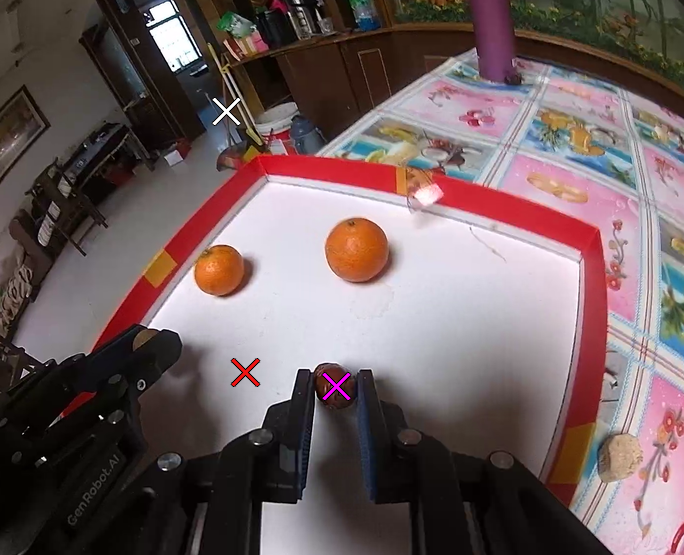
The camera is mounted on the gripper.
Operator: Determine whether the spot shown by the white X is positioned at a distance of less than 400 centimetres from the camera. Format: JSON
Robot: {"result": true}
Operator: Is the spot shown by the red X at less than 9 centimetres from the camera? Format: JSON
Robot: {"result": false}
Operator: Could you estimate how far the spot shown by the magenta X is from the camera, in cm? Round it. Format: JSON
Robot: {"result_cm": 11}
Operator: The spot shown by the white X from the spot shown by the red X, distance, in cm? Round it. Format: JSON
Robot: {"result_cm": 231}
